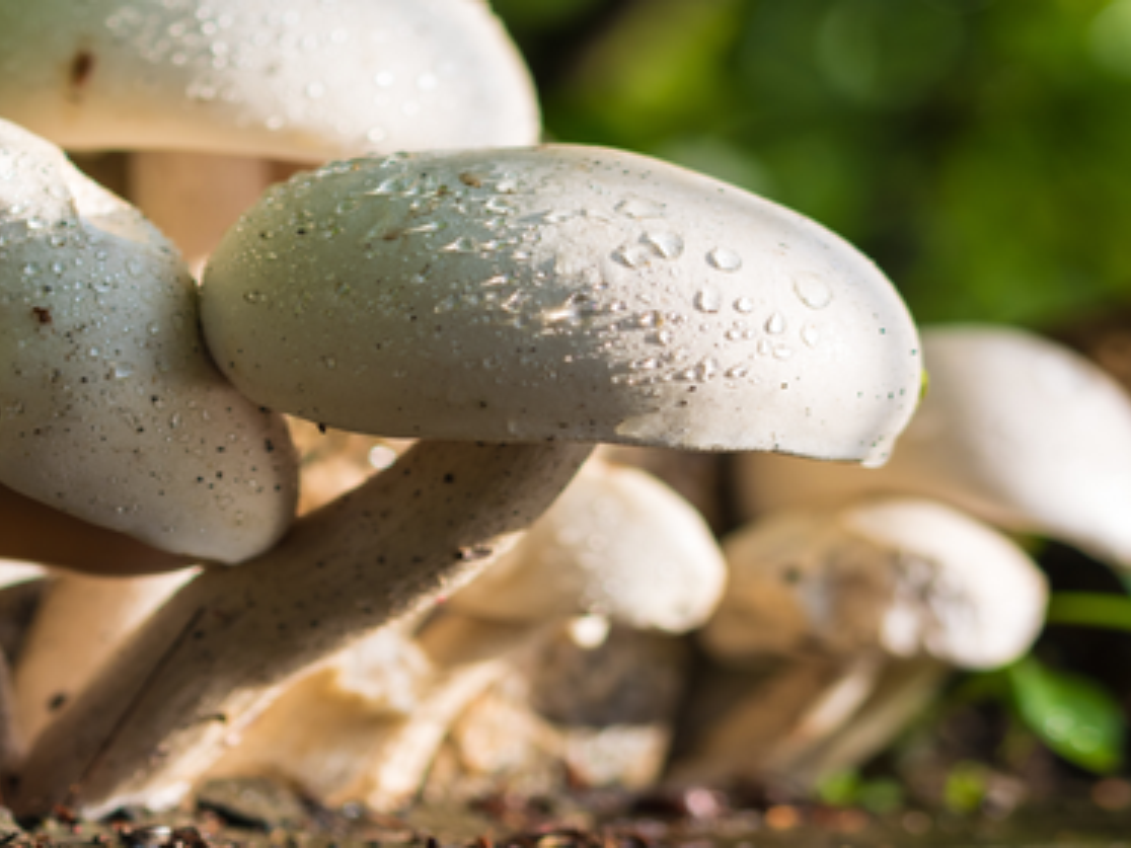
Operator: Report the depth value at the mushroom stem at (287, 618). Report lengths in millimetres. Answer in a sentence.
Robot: Seen from the camera, the mushroom stem at (287, 618) lies at a depth of 84mm.
